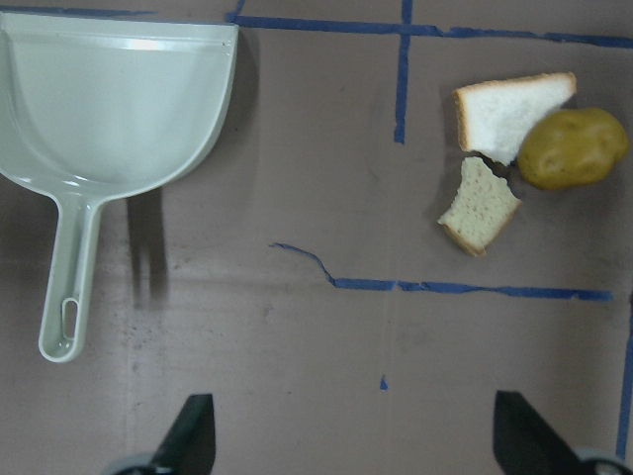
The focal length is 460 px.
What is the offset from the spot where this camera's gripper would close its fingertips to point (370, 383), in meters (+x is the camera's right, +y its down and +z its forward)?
(0.039, 0.084, 0.286)

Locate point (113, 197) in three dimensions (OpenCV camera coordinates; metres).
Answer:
(-0.164, -0.032, 0.368)

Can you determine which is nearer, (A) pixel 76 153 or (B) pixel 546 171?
(B) pixel 546 171

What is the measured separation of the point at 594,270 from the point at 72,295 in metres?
0.465

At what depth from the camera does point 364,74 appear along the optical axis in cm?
42.8

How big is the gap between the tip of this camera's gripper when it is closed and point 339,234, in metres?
0.284

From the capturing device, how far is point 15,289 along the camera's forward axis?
1.448 ft

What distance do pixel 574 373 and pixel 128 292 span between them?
43.8 centimetres

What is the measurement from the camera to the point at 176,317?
44.2cm

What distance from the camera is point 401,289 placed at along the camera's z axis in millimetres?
441

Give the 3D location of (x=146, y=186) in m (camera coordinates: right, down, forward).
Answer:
(-0.138, -0.041, 0.371)

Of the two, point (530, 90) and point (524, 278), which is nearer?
point (530, 90)

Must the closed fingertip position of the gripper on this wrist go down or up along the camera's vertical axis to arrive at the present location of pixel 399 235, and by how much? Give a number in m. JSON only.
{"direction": "up", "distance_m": 0.060}

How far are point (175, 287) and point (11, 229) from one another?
0.546 feet

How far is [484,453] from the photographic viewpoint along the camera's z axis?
0.451 metres

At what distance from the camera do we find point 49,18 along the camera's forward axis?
1.377ft

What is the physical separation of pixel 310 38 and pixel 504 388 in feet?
1.253

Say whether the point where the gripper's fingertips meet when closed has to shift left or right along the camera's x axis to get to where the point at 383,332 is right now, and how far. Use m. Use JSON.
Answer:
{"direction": "right", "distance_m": 0.051}

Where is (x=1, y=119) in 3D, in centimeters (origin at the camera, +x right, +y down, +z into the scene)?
(-28.5, -10.6, 41.0)

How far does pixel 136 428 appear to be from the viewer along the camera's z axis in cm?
44.9

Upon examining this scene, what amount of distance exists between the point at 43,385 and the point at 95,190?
203 mm

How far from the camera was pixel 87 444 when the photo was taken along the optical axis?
450 millimetres

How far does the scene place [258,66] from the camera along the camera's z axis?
0.427 m

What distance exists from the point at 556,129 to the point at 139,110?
37.0 cm

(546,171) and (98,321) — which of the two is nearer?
(546,171)
